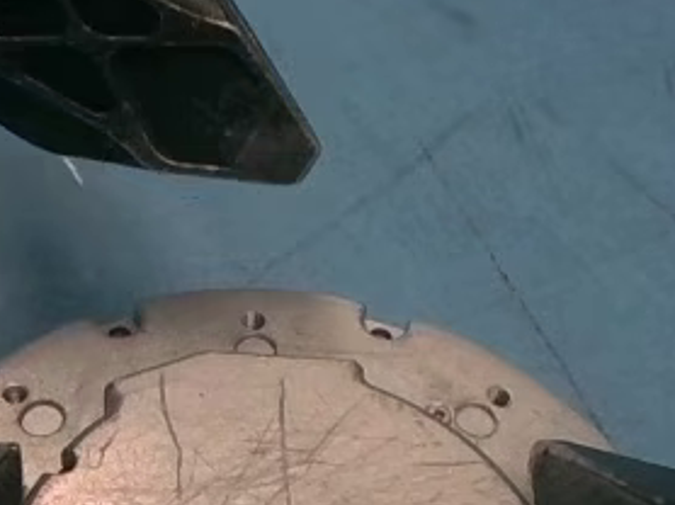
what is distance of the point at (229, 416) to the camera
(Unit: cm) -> 10.6 cm.
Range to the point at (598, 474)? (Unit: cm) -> 9.6 cm.
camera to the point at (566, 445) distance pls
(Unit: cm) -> 10.7 cm.
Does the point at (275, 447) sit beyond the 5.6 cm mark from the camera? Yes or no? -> Yes.
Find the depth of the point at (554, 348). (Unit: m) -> 0.183 m.
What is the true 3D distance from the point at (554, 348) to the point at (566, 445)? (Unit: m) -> 0.077 m.
